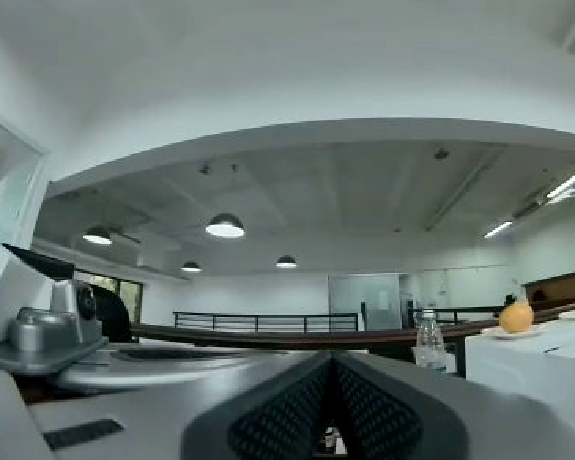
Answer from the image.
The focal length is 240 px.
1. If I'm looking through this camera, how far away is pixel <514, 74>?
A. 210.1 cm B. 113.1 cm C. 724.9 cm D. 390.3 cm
B
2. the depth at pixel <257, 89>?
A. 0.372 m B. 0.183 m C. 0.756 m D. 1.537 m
D
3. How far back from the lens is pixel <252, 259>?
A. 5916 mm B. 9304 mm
A
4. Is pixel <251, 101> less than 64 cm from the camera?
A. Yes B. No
B
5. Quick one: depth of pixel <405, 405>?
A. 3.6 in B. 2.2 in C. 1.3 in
B
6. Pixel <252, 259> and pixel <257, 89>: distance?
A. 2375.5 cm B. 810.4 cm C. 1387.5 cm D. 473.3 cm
D
